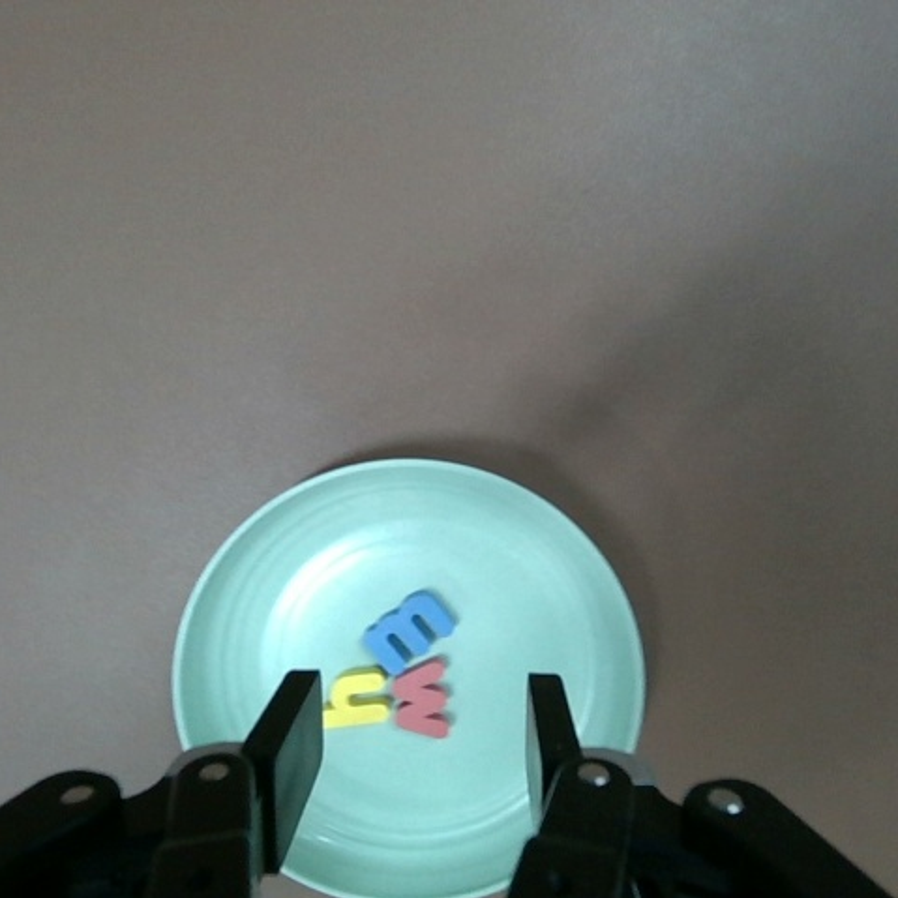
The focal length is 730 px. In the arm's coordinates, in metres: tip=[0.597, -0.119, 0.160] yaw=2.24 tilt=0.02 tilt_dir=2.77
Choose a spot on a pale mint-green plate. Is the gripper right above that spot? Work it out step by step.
Pale mint-green plate: pixel (415, 816)
Spot straight below the gripper: (441, 568)
Error right in the image ~ -0.016 m
Error up in the image ~ -0.119 m
Image right, in the arm's axes = (cos(yaw), sin(yaw)) = (cos(2.24), sin(2.24)) = (-0.620, 0.784)
Image up, in the arm's axes = (-sin(yaw), cos(yaw)) = (-0.784, -0.620)
Move = error right * image right + error up * image up = -0.016 * (-0.620, 0.784) + (-0.119) * (-0.784, -0.620) = (0.103, 0.061) m
New position = tip + move = (0.597, -0.119) + (0.103, 0.061) = (0.700, -0.058) m
Distance to move = sqrt(0.103**2 + 0.061**2) = 0.120 m
Lined up (within 0.02 m)? 0.120 >= 0.02, so no
